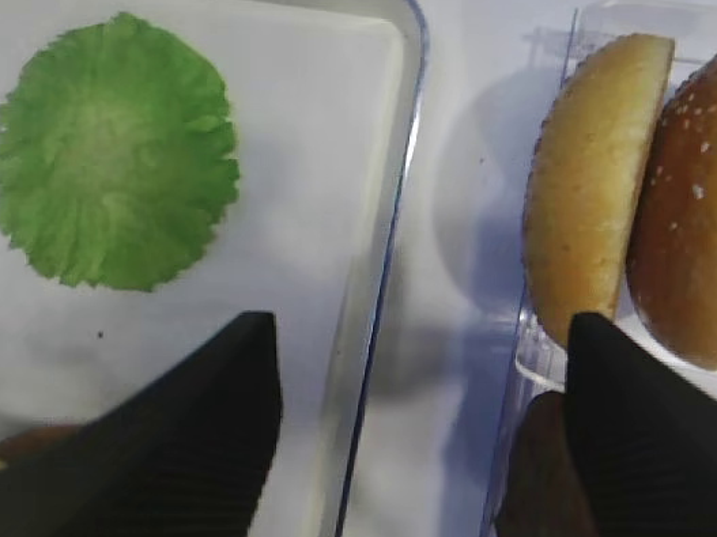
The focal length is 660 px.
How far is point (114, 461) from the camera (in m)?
0.07
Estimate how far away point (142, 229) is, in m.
0.29
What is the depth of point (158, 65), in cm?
28.5
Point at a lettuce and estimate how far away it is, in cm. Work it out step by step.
Location: (114, 166)
Endpoints: (106, 285), (124, 13)
Span in pixels = √((124 - 106)² + (285 - 13)²) = 273 px
True span ≈ 11.8 cm
Depth = focal length × true span / span in pixels = 660 × 11.8 / 273 = 28.5 cm
